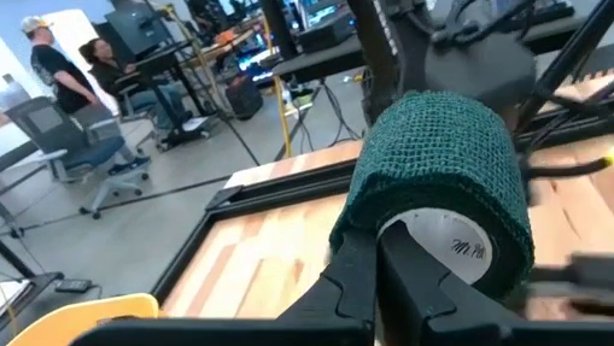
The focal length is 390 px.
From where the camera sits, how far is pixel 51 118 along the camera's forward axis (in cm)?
417.6

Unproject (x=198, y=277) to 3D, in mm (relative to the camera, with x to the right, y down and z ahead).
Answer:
(-168, 164, 625)

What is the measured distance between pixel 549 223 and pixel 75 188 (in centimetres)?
505.7

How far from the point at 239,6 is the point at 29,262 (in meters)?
3.516

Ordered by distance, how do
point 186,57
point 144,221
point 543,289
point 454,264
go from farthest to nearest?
1. point 186,57
2. point 144,221
3. point 543,289
4. point 454,264

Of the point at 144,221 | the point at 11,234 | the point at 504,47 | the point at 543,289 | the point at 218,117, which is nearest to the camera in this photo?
the point at 543,289

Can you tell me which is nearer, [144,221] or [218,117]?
[144,221]

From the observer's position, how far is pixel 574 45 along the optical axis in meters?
0.476

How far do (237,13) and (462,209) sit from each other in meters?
5.323

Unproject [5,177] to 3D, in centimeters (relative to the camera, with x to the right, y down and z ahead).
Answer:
(-311.3, 5.1, 429.8)

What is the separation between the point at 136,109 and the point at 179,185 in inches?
54.00

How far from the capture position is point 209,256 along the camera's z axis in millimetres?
665

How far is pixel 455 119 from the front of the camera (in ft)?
0.361

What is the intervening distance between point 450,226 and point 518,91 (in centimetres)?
18.1

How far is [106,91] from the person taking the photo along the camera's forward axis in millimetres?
4215

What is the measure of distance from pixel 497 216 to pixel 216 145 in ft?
14.524

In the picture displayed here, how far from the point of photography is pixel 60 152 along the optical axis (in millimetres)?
4052

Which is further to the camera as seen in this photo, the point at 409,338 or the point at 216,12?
the point at 216,12

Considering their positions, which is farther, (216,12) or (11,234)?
(216,12)

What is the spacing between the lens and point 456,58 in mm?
274

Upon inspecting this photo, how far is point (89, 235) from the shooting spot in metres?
3.541

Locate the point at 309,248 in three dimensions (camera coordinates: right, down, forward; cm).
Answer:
(0.5, 11.1, 57.2)

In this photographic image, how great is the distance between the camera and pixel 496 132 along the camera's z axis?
11.3 cm
